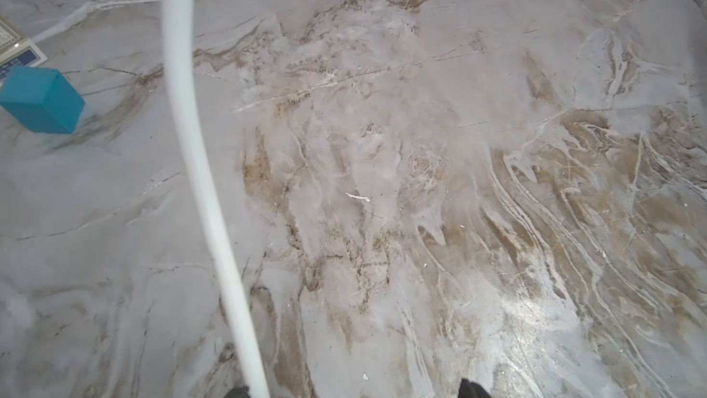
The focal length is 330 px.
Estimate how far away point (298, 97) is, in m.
0.266
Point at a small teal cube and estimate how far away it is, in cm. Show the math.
Pixel: (39, 97)
Edges: (27, 128), (58, 70)
Span in pixels = √((58 − 27)² + (128 − 70)²) = 66 px
True span ≈ 4.4 cm
Depth = focal length × true span / span in pixels = 330 × 4.4 / 66 = 22.0 cm
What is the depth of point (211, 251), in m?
0.209
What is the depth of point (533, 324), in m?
0.208
